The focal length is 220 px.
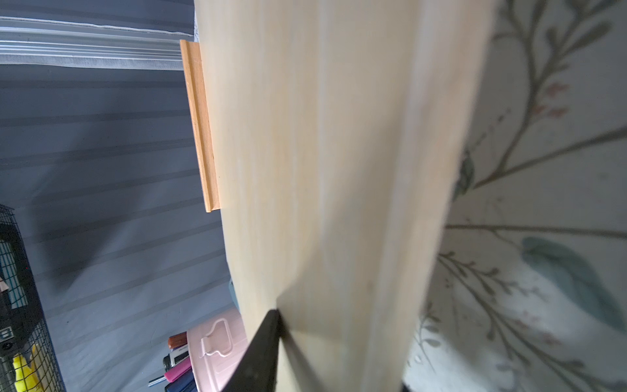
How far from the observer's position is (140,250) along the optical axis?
16.14 inches

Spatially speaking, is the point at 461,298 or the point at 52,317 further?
the point at 52,317

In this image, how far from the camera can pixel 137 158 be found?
1.349ft

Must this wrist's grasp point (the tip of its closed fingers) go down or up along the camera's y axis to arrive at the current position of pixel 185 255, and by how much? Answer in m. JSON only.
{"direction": "down", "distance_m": 0.063}

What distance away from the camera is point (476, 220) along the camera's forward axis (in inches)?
2.68

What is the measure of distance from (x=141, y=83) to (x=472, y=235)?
56.1 cm

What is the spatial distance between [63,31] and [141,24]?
10.9 cm

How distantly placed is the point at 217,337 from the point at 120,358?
0.953ft

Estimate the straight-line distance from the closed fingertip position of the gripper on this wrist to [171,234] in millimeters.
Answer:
440

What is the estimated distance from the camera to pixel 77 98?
14.77 inches

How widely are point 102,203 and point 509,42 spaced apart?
0.533 meters

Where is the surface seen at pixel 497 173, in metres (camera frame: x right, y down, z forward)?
(0.052, -0.006, 0.061)

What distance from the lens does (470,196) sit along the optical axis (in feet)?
0.224

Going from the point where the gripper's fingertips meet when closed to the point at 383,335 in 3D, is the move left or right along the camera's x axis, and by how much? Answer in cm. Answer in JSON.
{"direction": "right", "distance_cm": 1.7}

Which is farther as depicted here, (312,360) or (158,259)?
(158,259)

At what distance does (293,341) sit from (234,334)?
10.16 inches

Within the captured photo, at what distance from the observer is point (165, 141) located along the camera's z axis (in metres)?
0.435

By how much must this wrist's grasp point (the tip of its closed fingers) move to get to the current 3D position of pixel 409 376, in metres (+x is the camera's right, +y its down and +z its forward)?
(0.048, 0.034, 0.015)

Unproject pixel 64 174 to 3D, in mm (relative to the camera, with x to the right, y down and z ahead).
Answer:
(-411, -32, 362)

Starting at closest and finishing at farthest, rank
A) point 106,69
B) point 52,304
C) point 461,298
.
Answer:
point 461,298 < point 52,304 < point 106,69

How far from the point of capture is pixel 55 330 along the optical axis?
36.7 centimetres

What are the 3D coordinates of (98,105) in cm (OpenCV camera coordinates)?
(-38.0, -15.0, 38.8)

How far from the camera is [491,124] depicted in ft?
0.198

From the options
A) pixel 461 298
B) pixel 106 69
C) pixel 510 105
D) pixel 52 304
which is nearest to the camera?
pixel 510 105

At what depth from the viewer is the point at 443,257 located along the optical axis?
0.262 ft

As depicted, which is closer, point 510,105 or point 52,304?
point 510,105

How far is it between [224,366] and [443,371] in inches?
11.31
